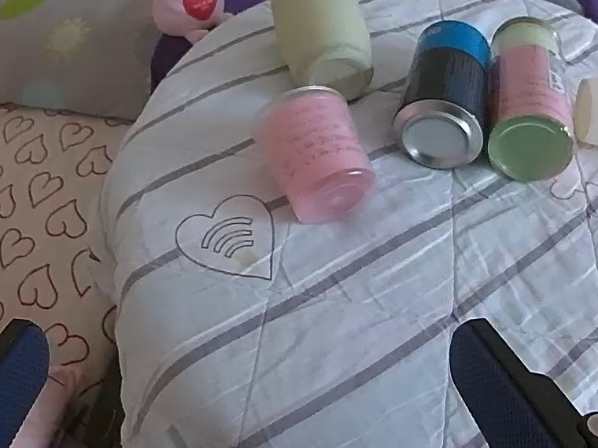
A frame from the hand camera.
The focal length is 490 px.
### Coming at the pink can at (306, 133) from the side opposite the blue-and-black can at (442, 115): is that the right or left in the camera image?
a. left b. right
a.

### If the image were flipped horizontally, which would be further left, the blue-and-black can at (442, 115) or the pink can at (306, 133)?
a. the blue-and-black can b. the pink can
a.

